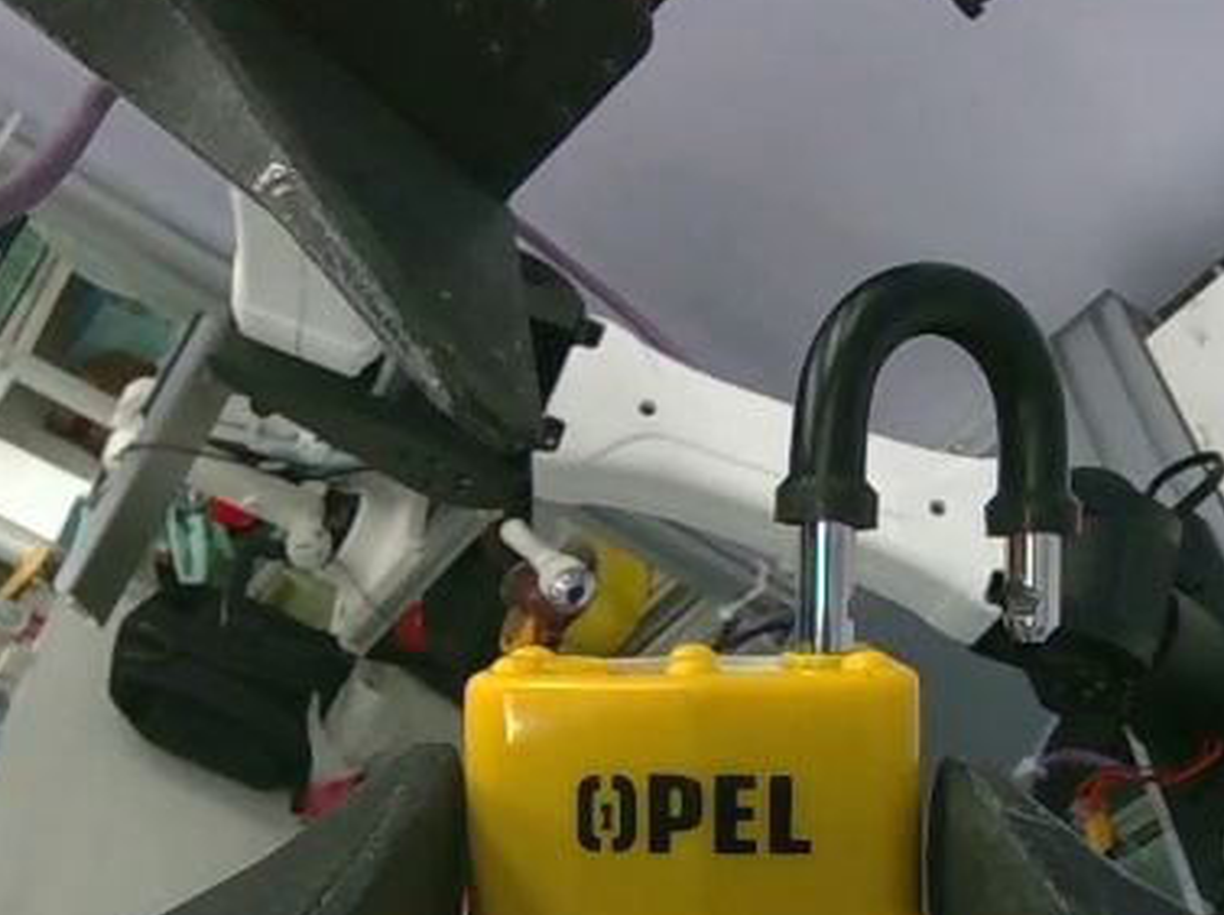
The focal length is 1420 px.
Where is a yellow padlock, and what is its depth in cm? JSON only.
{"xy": [693, 780], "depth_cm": 13.2}
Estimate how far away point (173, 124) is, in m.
0.190
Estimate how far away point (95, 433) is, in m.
2.755
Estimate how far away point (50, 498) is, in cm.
273.5
